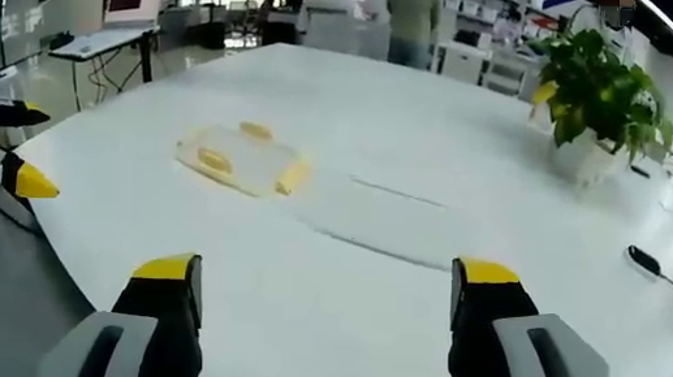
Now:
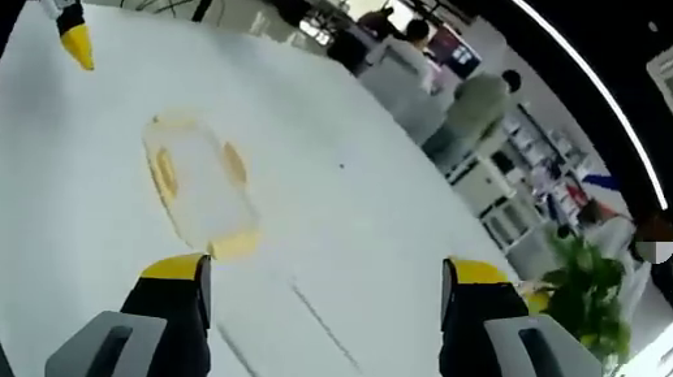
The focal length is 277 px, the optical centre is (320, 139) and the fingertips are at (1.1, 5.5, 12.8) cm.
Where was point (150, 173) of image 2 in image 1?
[197, 172]
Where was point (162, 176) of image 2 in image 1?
[210, 166]
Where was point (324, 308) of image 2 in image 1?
[388, 182]
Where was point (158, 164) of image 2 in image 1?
[202, 161]
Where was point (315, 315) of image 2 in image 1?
[384, 188]
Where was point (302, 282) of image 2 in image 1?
[359, 173]
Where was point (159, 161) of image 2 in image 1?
[203, 158]
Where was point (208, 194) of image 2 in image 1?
[251, 159]
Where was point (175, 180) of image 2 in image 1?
[225, 160]
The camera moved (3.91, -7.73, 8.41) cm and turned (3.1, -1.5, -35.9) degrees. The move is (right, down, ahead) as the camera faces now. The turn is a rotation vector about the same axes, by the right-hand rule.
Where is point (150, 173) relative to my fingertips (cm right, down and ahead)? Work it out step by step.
In image 1: (197, 172)
Lens distortion: too large to triangulate
Depth ≈ 26.8 cm
Right of the camera ≈ -19.2 cm
Down from the camera ≈ 3.8 cm
Offset = (right, down, depth) - fingertips = (-19.2, 3.8, 26.8) - (1.1, 5.5, 12.8) = (-20.3, -1.7, 14.0) cm
Is that point where the fingertips would close? no
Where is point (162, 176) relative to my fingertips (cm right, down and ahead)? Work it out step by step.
In image 1: (210, 166)
Lens distortion: too large to triangulate
Depth ≈ 26.5 cm
Right of the camera ≈ -17.3 cm
Down from the camera ≈ 4.0 cm
Offset = (right, down, depth) - fingertips = (-17.3, 4.0, 26.5) - (1.1, 5.5, 12.8) = (-18.4, -1.5, 13.7) cm
Is that point where the fingertips would close? no
